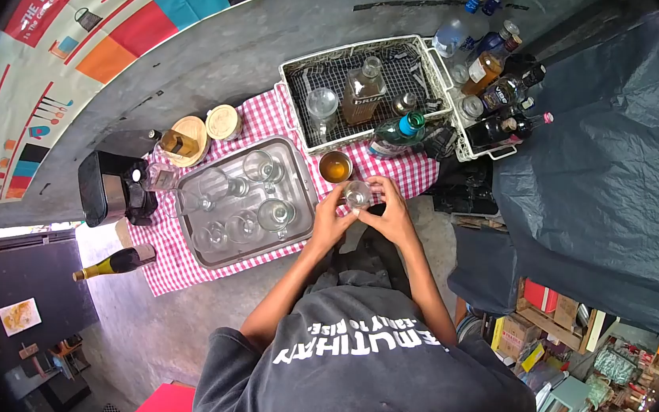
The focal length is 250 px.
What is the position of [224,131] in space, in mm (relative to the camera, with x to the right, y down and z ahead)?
(-290, -202, 608)

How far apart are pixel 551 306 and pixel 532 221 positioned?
0.402 m

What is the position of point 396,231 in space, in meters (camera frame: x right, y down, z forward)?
(0.117, 0.046, 0.415)

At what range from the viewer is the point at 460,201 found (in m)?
0.998

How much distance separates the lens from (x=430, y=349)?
0.224m

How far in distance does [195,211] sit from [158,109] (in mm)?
324

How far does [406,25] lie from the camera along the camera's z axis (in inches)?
19.55

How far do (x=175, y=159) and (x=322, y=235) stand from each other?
1.725 ft

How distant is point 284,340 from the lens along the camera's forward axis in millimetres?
305

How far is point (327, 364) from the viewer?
0.221 metres

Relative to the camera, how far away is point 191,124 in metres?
0.626

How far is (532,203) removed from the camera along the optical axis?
2.024ft

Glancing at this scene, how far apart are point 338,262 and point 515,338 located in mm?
990

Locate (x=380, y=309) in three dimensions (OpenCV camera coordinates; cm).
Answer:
(7.4, 15.1, 32.7)

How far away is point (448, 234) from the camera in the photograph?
1402 mm

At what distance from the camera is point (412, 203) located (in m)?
1.369

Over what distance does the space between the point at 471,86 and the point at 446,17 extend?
0.224m

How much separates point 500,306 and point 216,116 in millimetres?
1351
